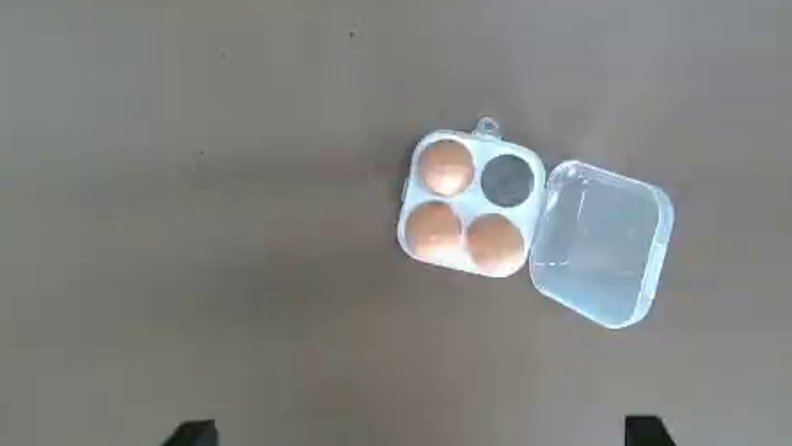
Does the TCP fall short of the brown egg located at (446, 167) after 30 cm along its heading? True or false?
True
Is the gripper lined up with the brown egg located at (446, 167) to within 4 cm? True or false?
True
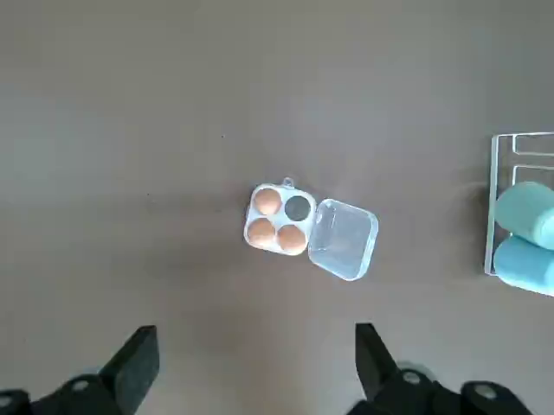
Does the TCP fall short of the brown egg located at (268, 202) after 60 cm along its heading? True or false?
False
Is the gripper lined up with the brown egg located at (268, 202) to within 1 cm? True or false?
False
